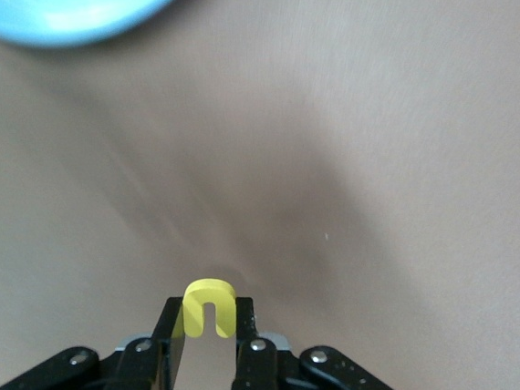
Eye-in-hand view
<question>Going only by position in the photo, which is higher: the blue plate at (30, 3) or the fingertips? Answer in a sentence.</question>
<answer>In the photo, the blue plate at (30, 3) appears higher than the fingertips.</answer>
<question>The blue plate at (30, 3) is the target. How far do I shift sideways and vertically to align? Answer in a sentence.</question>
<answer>You'd go 8.4 centimeters to the left and 14.7 centimeters up.</answer>
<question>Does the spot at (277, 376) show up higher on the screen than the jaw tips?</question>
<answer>No.</answer>
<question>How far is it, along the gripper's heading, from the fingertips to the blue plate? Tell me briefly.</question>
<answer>1.3 centimeters along the approach axis.</answer>
